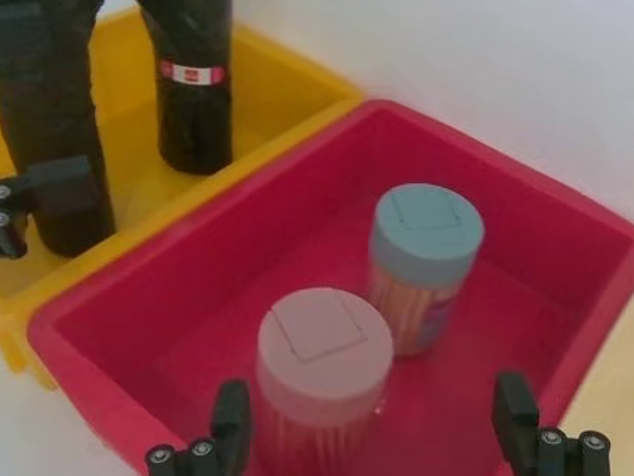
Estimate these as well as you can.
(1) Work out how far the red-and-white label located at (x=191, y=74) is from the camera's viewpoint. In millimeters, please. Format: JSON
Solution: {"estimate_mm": 334}
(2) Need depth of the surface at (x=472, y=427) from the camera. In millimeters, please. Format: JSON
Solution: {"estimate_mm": 275}
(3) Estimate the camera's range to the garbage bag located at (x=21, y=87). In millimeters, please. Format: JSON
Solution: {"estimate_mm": 250}
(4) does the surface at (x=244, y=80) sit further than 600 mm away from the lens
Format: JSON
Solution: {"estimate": false}
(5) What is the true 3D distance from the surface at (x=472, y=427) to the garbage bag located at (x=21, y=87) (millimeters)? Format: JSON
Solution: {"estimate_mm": 253}
